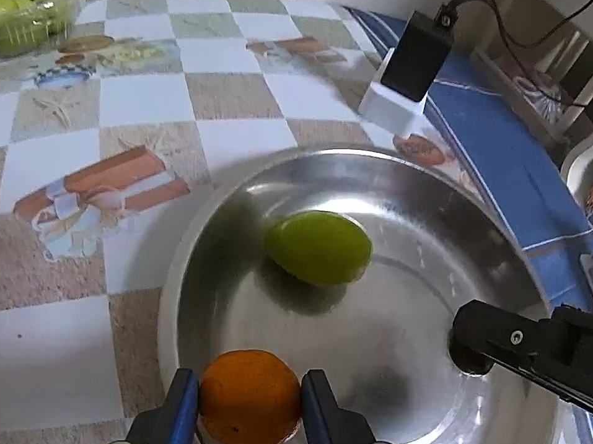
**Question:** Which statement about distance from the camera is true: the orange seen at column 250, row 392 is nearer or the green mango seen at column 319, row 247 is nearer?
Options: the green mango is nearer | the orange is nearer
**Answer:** the orange is nearer

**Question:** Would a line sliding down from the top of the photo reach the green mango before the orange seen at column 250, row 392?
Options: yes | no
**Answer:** yes

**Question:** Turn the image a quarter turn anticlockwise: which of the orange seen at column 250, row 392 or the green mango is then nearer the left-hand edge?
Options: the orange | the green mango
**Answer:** the green mango

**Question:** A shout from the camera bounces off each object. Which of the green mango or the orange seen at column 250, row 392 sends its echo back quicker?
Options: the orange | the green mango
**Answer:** the orange

